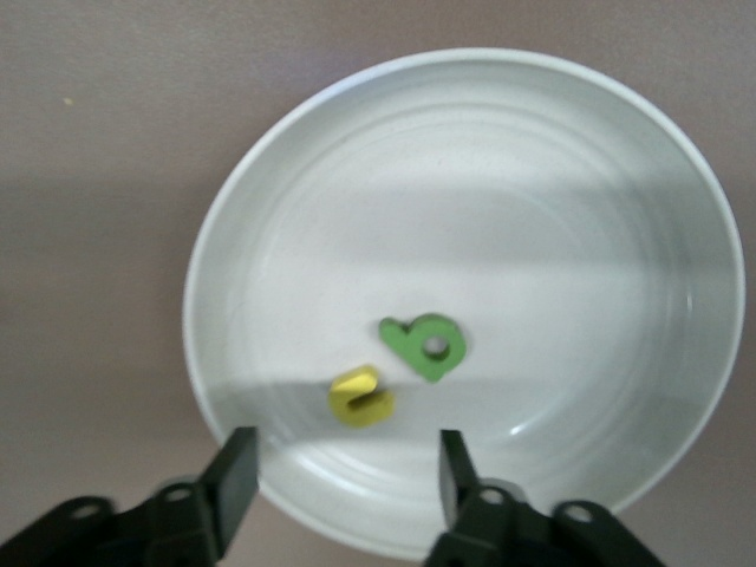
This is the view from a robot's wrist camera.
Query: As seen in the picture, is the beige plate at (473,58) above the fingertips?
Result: yes
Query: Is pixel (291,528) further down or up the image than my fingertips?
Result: down
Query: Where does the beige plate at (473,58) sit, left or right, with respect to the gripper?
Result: right
